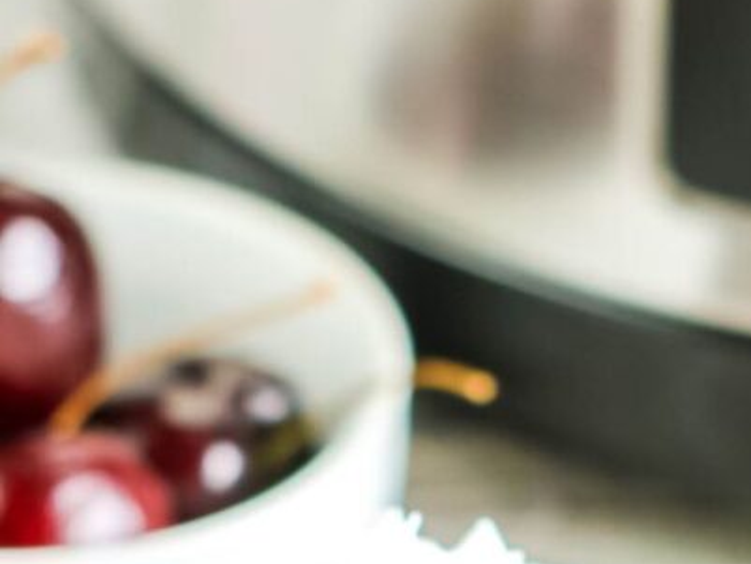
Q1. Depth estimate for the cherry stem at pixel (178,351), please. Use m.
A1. 0.49

